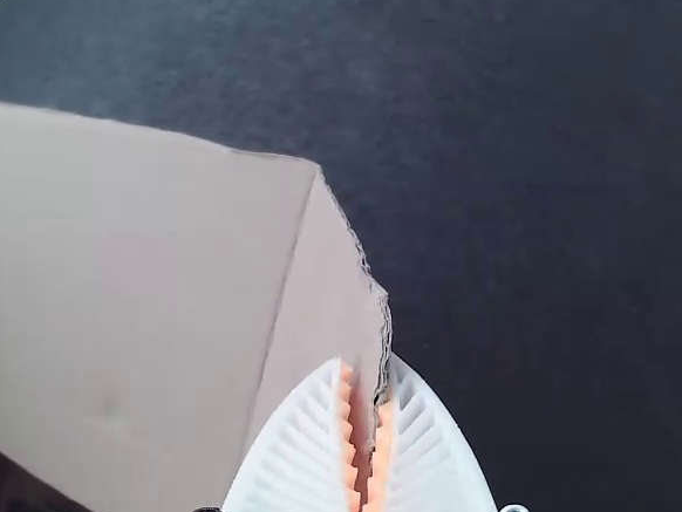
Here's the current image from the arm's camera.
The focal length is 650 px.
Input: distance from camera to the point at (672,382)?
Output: About 25.4 cm
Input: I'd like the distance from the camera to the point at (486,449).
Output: About 25.7 cm
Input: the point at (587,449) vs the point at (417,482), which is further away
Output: The point at (587,449)
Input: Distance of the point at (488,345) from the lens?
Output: About 27.9 cm
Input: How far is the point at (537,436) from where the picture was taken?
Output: About 25.6 cm
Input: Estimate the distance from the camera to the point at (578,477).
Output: About 24.3 cm
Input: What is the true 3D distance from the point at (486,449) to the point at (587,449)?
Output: About 4.5 cm
